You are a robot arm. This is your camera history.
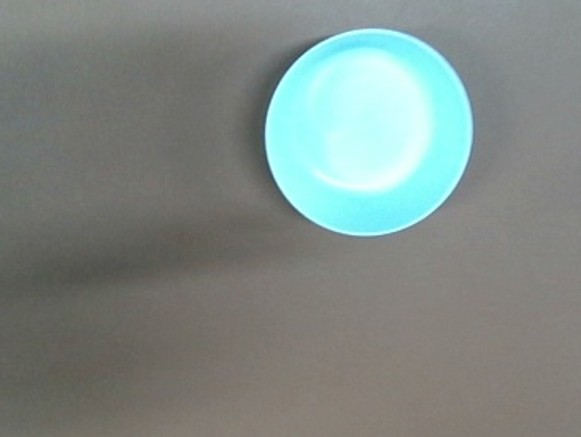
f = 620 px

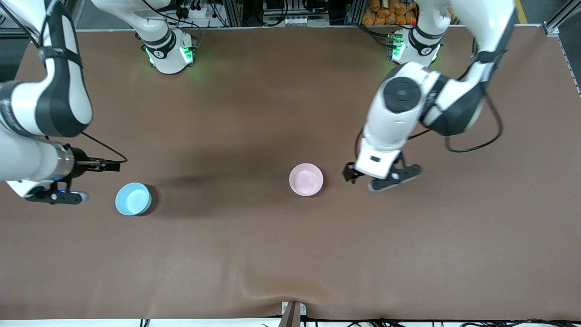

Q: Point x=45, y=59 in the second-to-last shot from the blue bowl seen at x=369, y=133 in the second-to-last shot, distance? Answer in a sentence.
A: The real-world distance between point x=45, y=59 in the second-to-last shot and the blue bowl seen at x=369, y=133 in the second-to-last shot is approximately 7.7 inches.
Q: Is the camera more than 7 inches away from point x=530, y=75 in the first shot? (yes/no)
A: Yes
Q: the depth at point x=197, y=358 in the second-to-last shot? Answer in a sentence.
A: Judging by eye, point x=197, y=358 in the second-to-last shot is 17.7 inches from the camera.
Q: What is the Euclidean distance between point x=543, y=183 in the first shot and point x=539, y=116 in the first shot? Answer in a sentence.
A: The estimated distance from point x=539, y=116 in the first shot to point x=543, y=183 in the first shot is 1.8 inches.
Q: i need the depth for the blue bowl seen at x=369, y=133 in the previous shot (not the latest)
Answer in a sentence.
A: Looking through the camera, the blue bowl seen at x=369, y=133 in the previous shot (not the latest) is about 15.2 inches away.
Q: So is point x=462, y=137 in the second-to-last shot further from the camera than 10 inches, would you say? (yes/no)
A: Yes
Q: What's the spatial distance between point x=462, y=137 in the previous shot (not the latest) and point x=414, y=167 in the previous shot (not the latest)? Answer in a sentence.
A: From point x=462, y=137 in the previous shot (not the latest) to point x=414, y=167 in the previous shot (not the latest) it is 1.7 inches.
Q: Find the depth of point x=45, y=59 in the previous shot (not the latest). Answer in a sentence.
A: The camera is separated from point x=45, y=59 in the previous shot (not the latest) by 15.0 inches.
